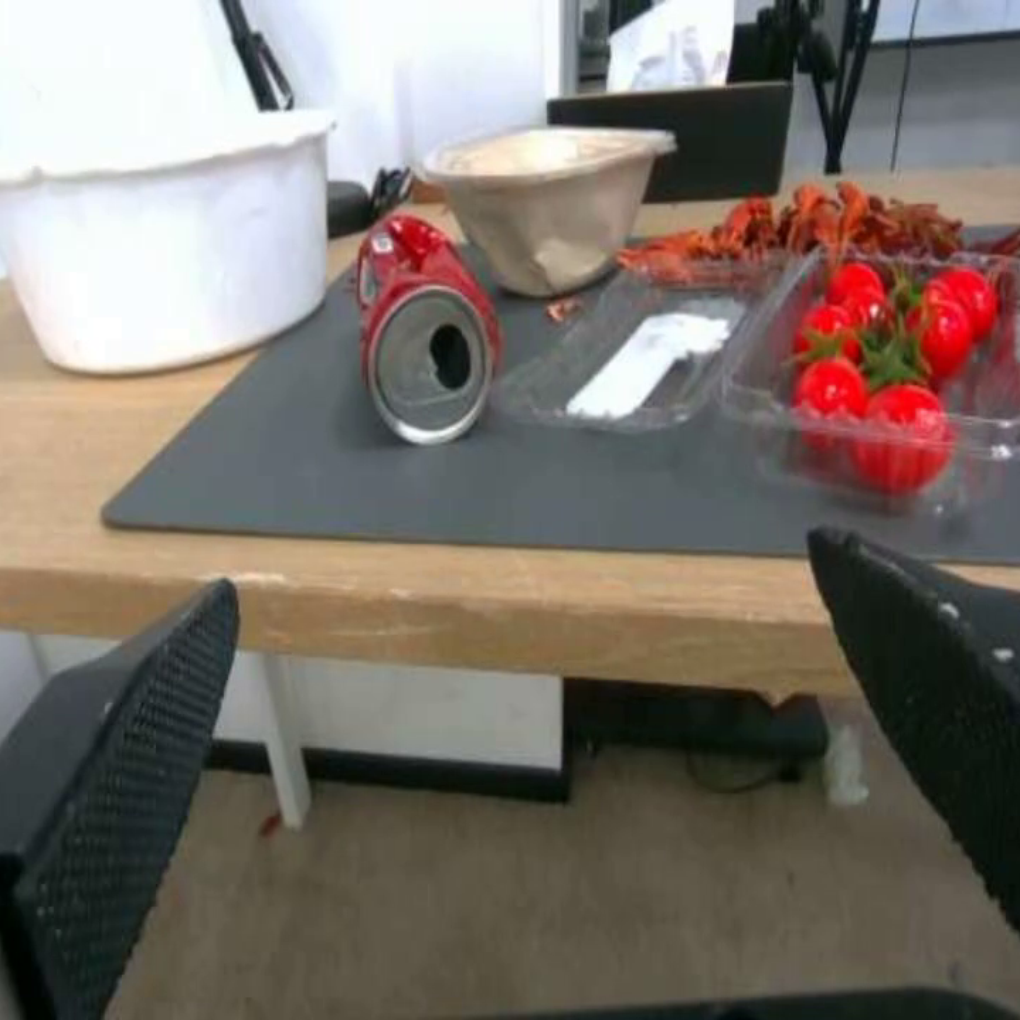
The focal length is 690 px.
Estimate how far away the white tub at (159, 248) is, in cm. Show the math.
Actual size ≈ 18.5 cm
Opposite edges: (9, 270), (325, 225)
Size in pixels = √((325 - 9)² + (270 - 225)²) = 319 px
Depth = focal length × actual size / size in pixels = 690 × 18.5 / 319 = 40.0 cm
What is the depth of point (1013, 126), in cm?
235.2
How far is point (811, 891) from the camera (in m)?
1.003
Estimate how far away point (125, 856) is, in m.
0.082
